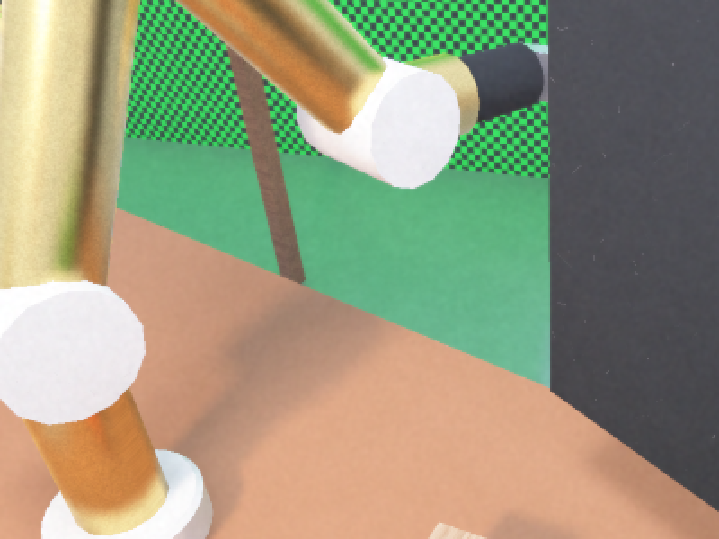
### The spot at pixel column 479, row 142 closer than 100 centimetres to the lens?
No.

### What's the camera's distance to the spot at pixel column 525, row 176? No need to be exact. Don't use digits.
Two hundred eighty-six centimetres.

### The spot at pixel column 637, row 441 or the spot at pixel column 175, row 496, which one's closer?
The spot at pixel column 637, row 441.

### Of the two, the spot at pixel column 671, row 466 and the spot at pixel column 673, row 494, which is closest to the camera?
The spot at pixel column 671, row 466.

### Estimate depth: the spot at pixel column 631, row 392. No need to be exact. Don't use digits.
Forty-five centimetres.

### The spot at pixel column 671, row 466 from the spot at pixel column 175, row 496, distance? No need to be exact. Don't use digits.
Thirty-three centimetres.

